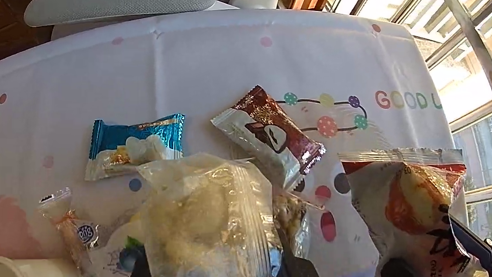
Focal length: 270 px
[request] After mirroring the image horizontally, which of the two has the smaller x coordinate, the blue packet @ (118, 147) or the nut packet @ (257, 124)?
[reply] the nut packet
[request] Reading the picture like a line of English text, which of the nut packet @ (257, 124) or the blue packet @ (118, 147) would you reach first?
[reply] the blue packet
